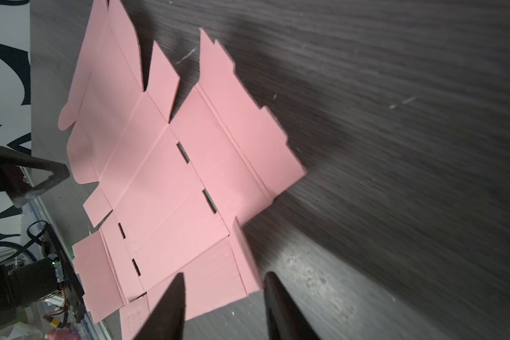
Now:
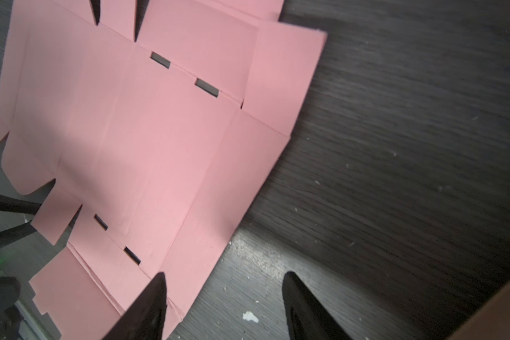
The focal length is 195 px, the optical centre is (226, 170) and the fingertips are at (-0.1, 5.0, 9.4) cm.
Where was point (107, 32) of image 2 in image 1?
[150, 101]
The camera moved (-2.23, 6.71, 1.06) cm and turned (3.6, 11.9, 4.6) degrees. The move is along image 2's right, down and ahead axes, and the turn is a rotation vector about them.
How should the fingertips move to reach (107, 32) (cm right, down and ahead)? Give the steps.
Match in image 1: (150, 101)
Lens distortion: small
Corrected for the turn = (150, 101) rotated by (-3.6, -11.9, -4.6) degrees = (95, 116)
Parallax in y = 116 - 32 = 84 px
Pixels from centre = 116 - 170 = -54 px
Depth = (focal length * move down - pixels from centre * move ahead) / parallax = (195 * 6.71 - (-54) * 1.06) / 84 = (1308.45 - (-57.24)) / 84 = 1365.69 / 84 = 16.3 cm
Right of the camera ~ -9.9 cm
Down from the camera ~ -10.9 cm
Offset = (right, down, depth) - fingertips = (-9.9, -10.9, 16.3) - (-0.1, 5.0, 9.4) = (-9.8, -15.9, 6.9) cm
If I closed now, would that point be between the fingertips? no
